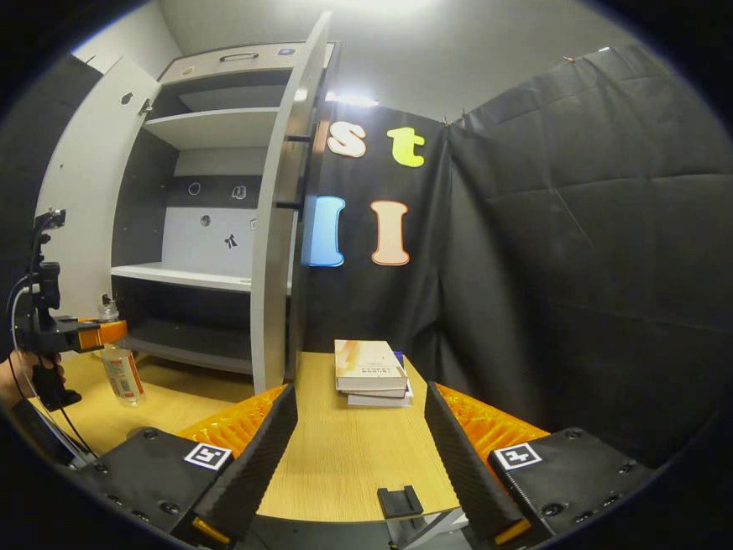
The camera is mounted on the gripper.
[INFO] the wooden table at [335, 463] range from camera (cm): 39.2
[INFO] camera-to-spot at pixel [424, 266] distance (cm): 116.6
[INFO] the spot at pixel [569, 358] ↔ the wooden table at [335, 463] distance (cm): 67.8
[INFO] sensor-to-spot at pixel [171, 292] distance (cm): 72.0
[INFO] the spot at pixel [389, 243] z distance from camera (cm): 109.1
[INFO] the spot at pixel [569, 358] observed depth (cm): 56.7
